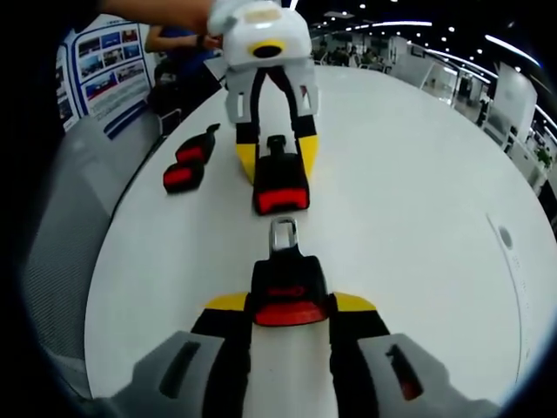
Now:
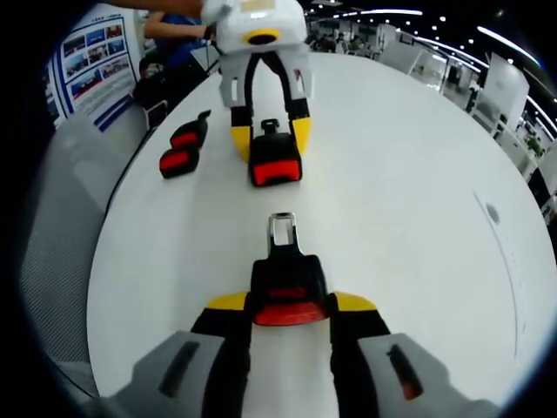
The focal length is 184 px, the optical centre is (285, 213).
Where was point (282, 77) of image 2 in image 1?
[288, 93]
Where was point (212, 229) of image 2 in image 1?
[211, 250]
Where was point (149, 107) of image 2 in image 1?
[163, 114]
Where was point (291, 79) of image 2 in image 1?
[297, 95]
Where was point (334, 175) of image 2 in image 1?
[340, 198]
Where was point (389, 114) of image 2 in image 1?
[400, 131]
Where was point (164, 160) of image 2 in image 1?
[168, 175]
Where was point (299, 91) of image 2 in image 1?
[306, 108]
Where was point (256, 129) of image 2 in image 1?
[262, 147]
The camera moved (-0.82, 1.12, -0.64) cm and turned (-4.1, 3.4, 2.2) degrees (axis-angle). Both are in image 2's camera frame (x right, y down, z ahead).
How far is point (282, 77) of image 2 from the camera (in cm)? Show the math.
In image 1: (288, 93)
Lens distortion: too large to triangulate
Estimated depth ~ 15.7 cm
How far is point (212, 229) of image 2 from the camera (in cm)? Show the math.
In image 1: (211, 250)
Lens distortion: too large to triangulate
Estimated depth ~ 16.3 cm
